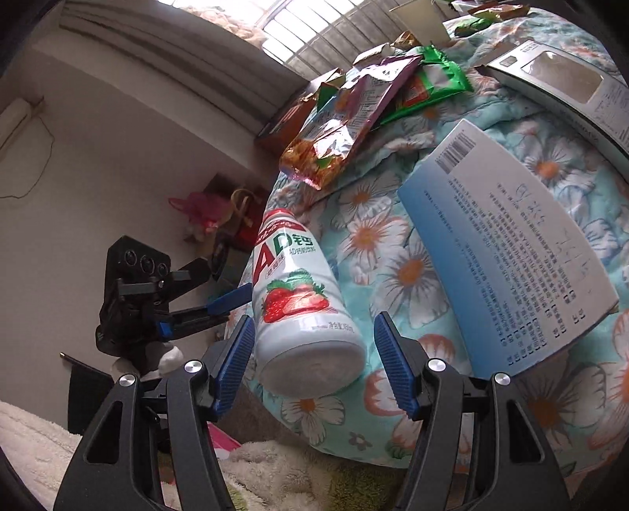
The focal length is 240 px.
Could you estimate how far the spot at pixel (127, 163) is from the camera in meters?

About 1.112 m

quick check: the spot at pixel (475, 230) or the spot at pixel (228, 72) closer to cam?

The spot at pixel (475, 230)

From where this photo was taken, how far away is the light blue carton at (503, 252) in meters?

About 0.081 m

